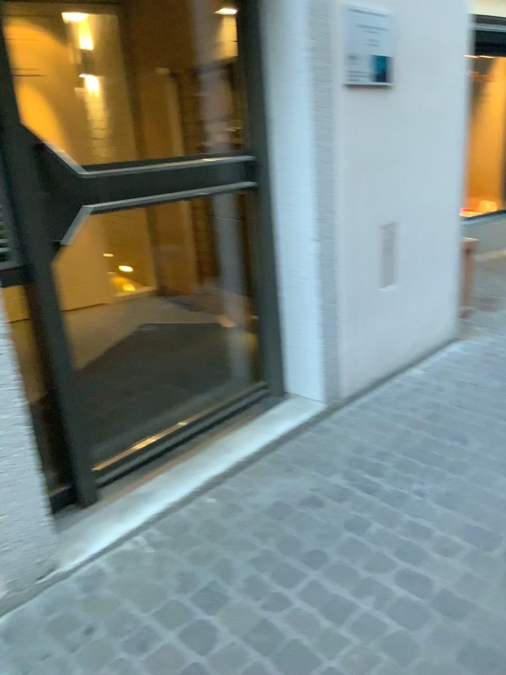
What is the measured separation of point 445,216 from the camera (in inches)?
127

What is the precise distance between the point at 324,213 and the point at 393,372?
43.3 inches

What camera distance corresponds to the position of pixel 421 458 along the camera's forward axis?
88.7 inches

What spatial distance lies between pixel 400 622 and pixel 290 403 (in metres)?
1.22

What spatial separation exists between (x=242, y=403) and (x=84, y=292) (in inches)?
101

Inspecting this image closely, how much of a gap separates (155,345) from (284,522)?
6.46ft

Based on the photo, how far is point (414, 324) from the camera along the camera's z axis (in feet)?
10.4

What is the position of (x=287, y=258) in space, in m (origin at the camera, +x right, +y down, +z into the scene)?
(0.16, -0.32, 2.47)

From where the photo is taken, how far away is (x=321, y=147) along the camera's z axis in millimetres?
2301

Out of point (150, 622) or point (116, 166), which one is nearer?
point (150, 622)

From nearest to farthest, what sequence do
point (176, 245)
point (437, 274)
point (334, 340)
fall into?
point (334, 340), point (437, 274), point (176, 245)

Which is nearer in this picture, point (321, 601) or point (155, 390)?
point (321, 601)

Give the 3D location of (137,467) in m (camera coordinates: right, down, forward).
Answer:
(-0.44, 0.52, 2.16)

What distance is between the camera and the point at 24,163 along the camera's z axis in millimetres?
1632

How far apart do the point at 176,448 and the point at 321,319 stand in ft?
2.75

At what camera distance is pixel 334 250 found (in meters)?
2.48

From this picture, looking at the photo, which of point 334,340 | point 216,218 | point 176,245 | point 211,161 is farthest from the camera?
point 176,245

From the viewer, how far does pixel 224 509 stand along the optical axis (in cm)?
199

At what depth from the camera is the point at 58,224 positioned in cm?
177

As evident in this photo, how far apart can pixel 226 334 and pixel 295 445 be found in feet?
4.50

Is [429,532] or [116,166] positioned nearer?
[429,532]

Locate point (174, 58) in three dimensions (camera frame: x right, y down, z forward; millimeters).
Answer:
(-522, -1822, 3766)

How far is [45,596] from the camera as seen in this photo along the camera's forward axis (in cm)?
162
